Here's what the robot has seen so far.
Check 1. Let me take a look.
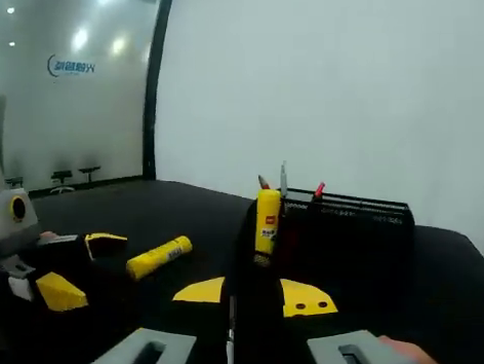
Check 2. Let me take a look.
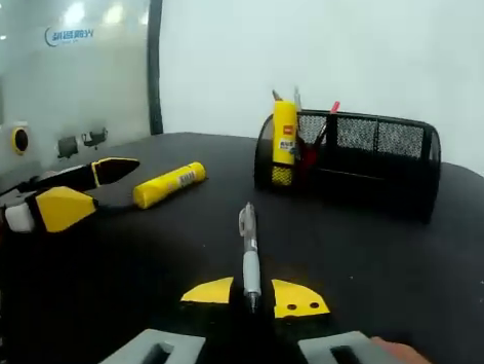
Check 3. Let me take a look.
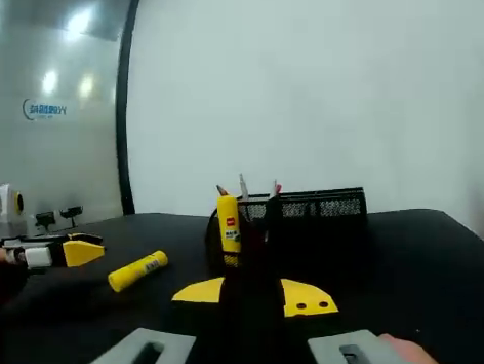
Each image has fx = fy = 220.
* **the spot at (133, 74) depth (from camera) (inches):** 37.4
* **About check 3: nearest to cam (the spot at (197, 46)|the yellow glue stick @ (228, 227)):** yellow glue stick @ (228, 227)
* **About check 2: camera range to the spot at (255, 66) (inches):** 23.9
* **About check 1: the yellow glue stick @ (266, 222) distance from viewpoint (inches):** 11.0
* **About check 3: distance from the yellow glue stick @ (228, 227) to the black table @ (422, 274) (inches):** 10.9
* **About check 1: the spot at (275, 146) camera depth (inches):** 24.8
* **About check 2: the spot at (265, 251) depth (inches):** 6.6
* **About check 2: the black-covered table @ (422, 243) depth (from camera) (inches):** 5.6
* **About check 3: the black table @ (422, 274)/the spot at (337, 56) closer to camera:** black table @ (422, 274)
